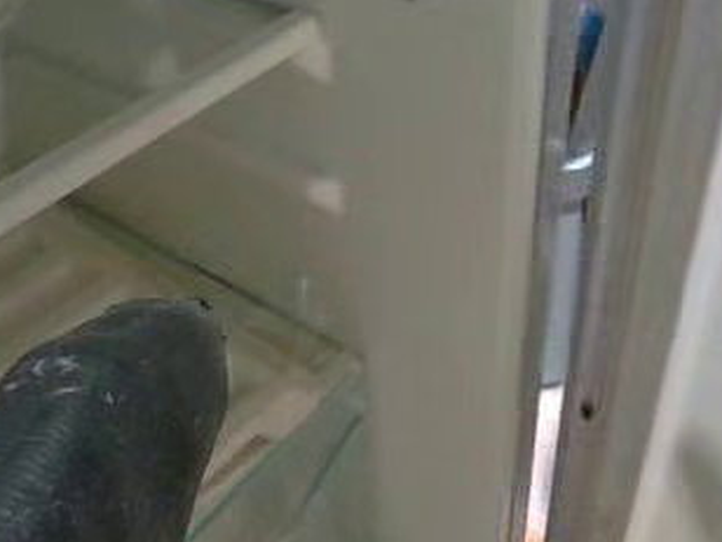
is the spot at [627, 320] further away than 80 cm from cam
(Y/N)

N

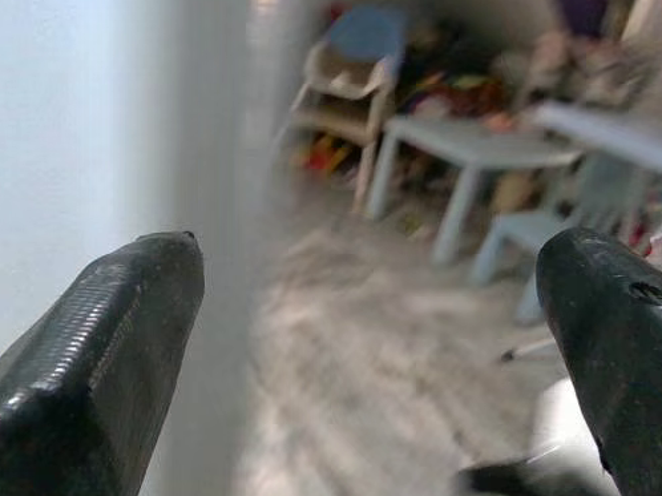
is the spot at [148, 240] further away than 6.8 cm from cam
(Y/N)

Y

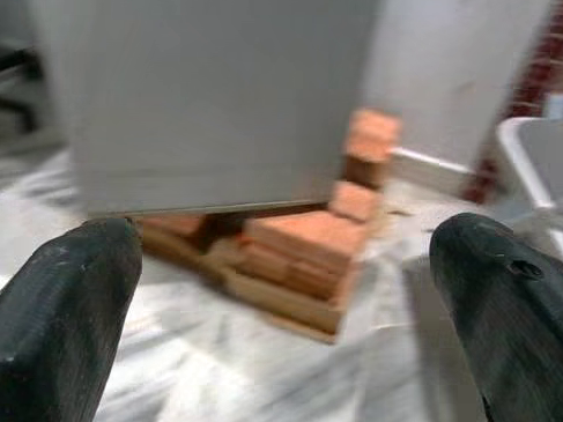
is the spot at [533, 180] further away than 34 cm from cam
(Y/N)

Y

